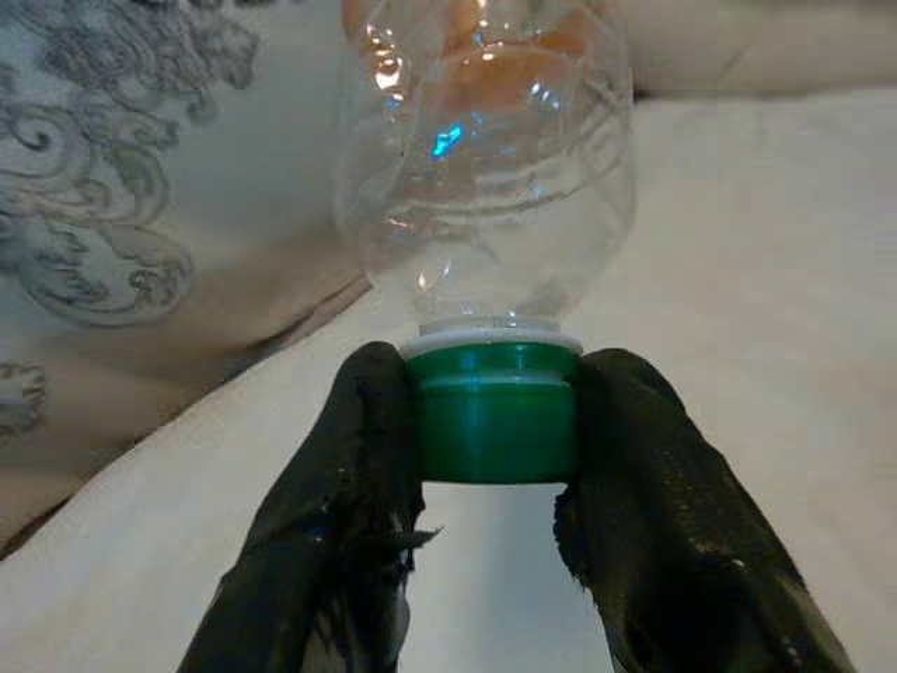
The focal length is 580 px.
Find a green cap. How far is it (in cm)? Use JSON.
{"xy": [496, 403], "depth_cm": 8.3}
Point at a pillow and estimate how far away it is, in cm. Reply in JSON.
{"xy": [695, 52], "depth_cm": 92.9}
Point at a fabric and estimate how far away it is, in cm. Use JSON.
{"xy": [751, 283], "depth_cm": 44.5}
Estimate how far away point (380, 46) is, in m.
0.124
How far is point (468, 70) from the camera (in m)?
0.115
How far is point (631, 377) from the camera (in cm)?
8.2
